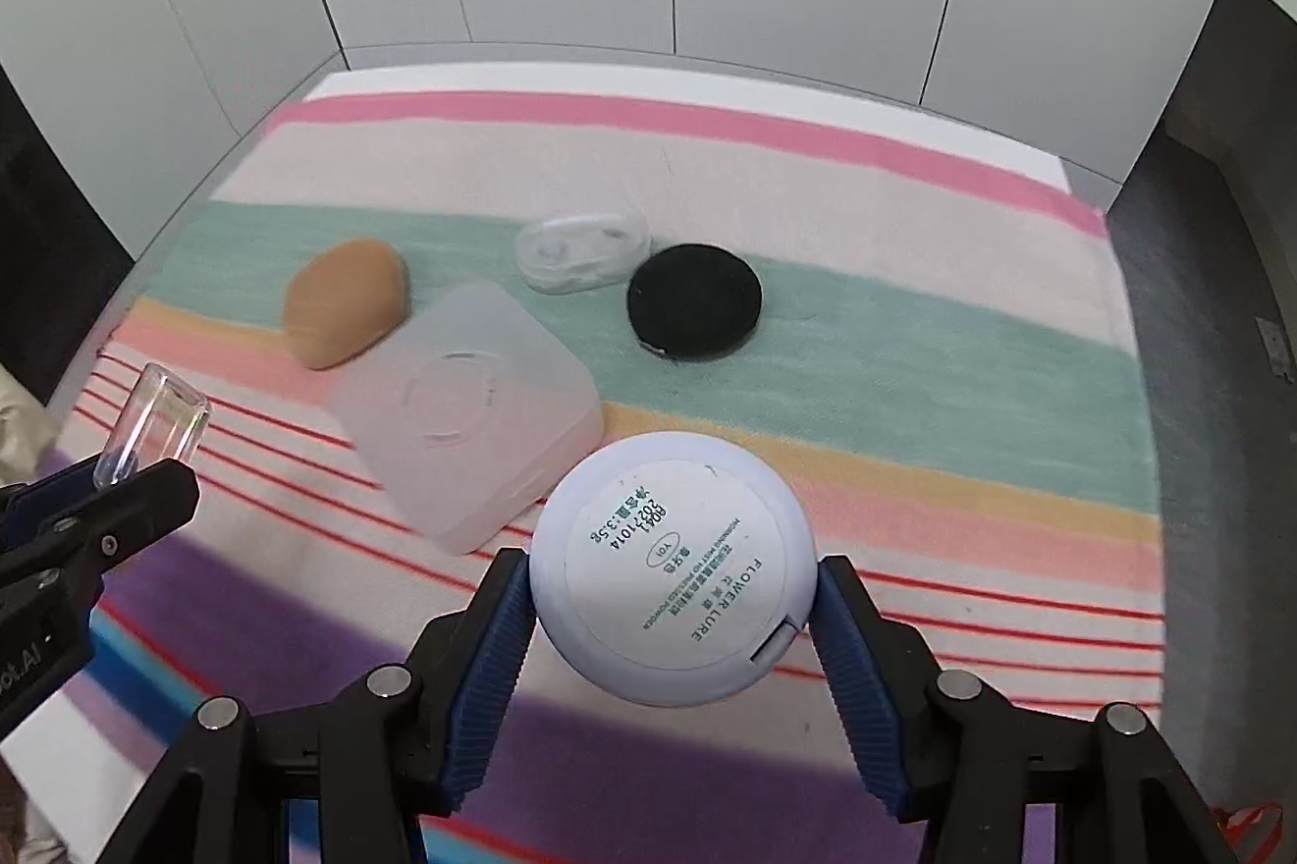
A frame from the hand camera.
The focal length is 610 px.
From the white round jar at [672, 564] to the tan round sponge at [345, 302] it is 20.4 centimetres.
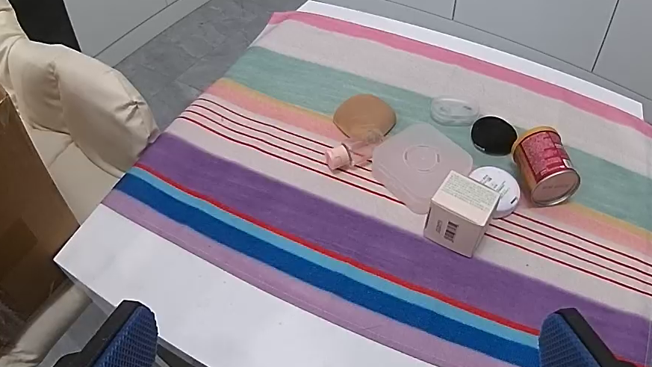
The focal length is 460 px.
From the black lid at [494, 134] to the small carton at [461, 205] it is 15.5 centimetres.
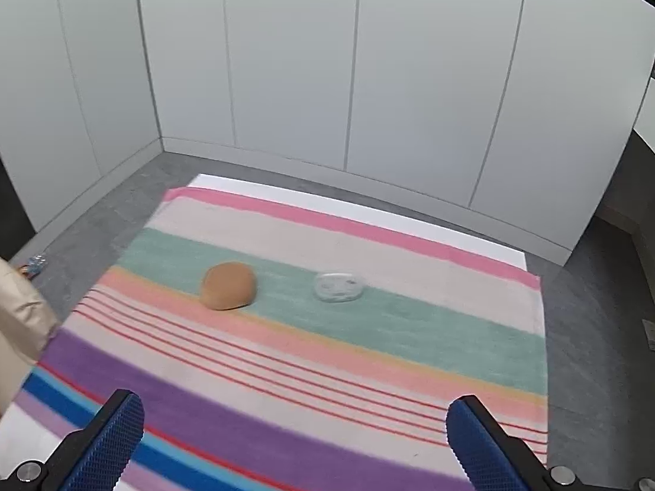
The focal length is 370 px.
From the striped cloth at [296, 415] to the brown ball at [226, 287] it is 16.4 centimetres.
